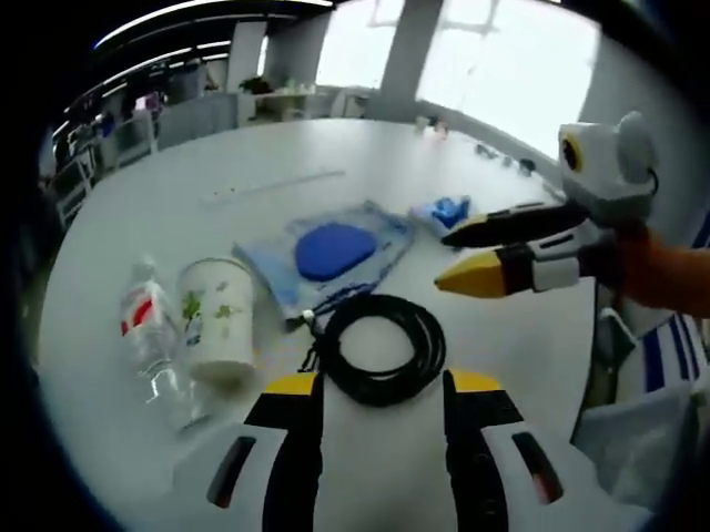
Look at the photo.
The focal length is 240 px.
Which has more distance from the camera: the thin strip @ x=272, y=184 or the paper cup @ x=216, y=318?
The thin strip, I'd say.
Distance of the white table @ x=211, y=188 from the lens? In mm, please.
Looks like 336 mm.
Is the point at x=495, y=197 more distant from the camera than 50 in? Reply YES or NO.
NO
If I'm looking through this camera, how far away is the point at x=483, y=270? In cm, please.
13.8 cm, roughly.
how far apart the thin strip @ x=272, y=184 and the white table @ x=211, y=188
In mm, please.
Roughly 124 mm in a straight line.
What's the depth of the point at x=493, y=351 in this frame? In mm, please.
224 mm.
